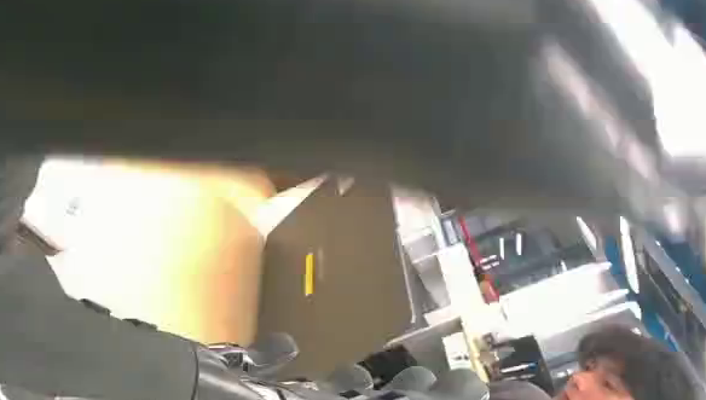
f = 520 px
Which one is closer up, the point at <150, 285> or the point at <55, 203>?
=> The point at <55, 203>
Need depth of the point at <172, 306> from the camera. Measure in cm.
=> 53.6 centimetres
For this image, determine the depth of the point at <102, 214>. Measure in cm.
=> 48.8 centimetres
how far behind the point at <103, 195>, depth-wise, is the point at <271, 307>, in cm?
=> 17.5 centimetres
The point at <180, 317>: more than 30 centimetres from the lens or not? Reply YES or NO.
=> YES
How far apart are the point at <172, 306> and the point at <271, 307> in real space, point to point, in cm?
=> 16.4 centimetres
